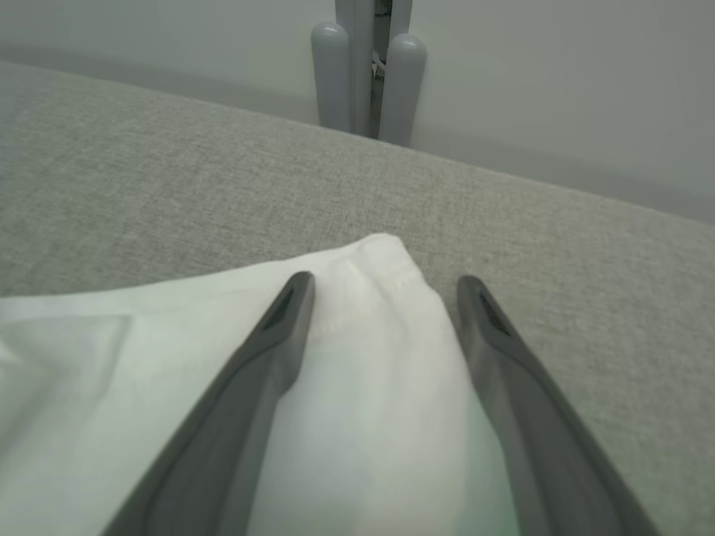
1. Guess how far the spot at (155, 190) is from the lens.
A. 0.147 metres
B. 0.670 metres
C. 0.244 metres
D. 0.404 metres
A
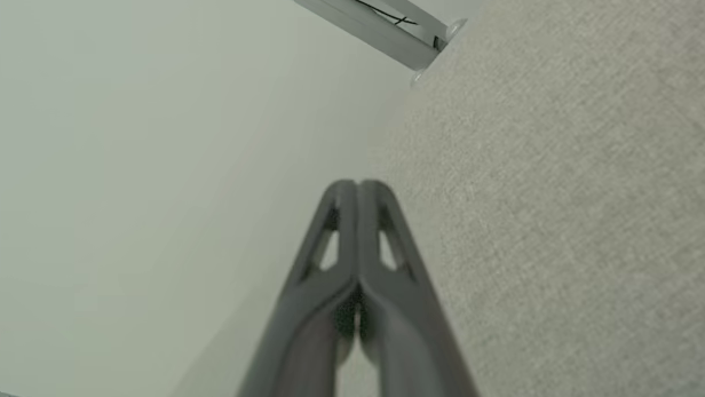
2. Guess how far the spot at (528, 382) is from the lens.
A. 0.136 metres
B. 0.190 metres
B
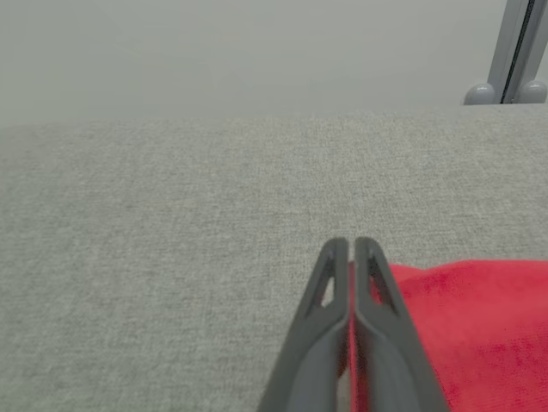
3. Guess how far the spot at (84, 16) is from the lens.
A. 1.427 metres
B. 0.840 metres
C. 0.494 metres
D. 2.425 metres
C
